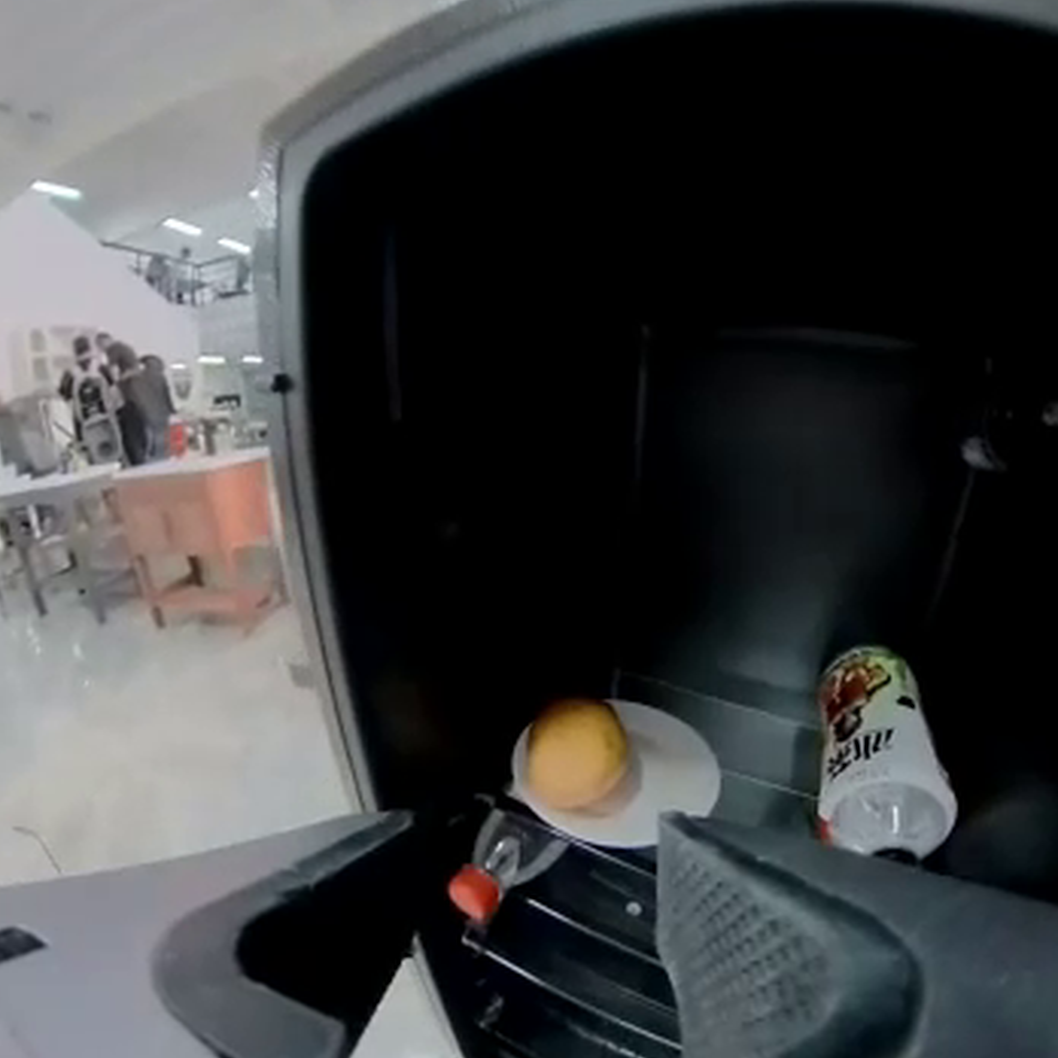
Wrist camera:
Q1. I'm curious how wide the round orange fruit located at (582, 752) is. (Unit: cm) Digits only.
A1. 7.1

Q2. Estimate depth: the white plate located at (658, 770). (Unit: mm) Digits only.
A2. 334

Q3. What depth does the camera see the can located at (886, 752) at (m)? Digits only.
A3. 0.233

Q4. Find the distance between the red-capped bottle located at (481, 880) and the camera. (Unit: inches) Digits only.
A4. 11.7

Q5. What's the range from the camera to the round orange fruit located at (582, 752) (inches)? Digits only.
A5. 11.4

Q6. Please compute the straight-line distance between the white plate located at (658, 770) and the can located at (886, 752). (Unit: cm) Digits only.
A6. 16.1

